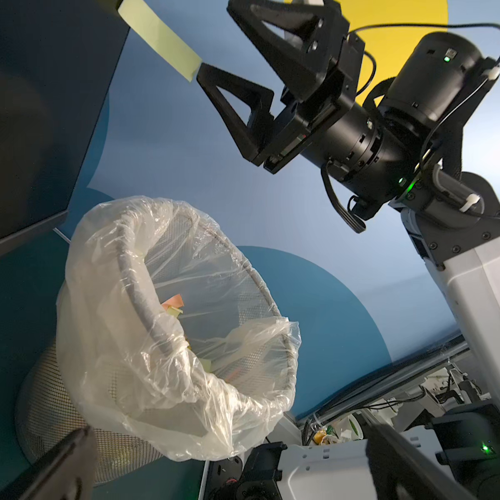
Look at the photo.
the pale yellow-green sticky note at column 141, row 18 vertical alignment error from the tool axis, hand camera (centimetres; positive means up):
+15
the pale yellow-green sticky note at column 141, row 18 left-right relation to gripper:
left
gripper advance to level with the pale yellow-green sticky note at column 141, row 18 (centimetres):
20
